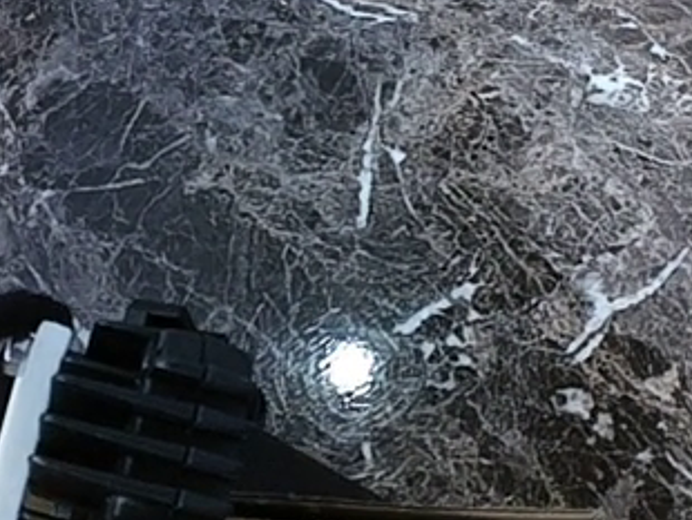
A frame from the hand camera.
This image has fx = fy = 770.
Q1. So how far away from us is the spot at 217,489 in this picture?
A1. 0.091 m

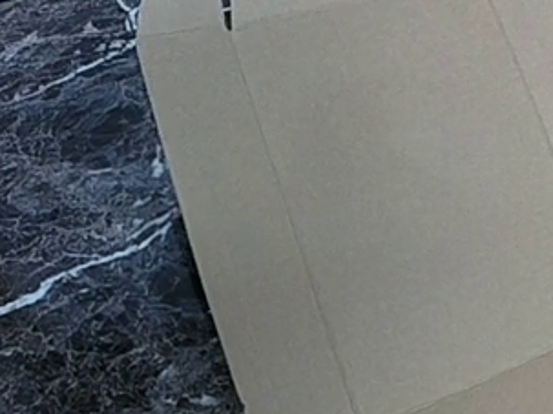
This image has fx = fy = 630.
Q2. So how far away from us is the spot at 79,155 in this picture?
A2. 0.434 m

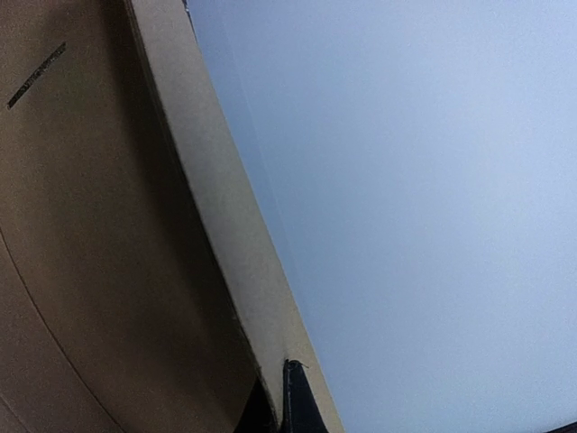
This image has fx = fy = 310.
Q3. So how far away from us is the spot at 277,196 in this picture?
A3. 0.484 m

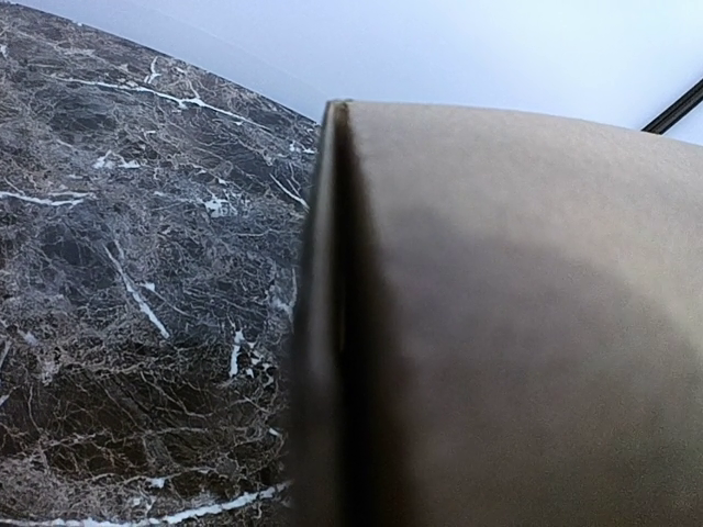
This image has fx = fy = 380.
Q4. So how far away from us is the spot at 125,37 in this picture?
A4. 0.399 m

